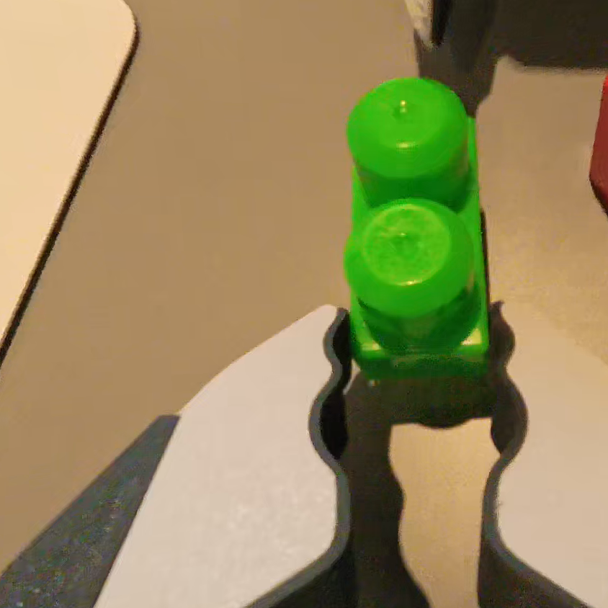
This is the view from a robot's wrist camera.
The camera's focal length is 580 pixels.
Which is at less depth: the surface at <166, 202> or the green two-stud block at <412, 241>?
The green two-stud block at <412, 241>
Which is at less depth: the surface at <446, 358> or the surface at <84, 53>?
The surface at <446, 358>
Which is at less depth: the surface at <507, 585> or the surface at <438, 274>?
The surface at <507, 585>
Tell me how far into the scene the surface at <465, 548> sits, measured from the camera. I need it in m.
0.134 metres
What depth does the camera see the surface at <413, 432> at in m?
0.151 metres
Calculate the distance from the green two-stud block at <412, 241> to the surface at <166, 202>. I need it in m.
0.123 metres
In three-dimensional space, how far apart are the surface at <84, 53> and the surface at <446, 358> in m?
0.202 metres
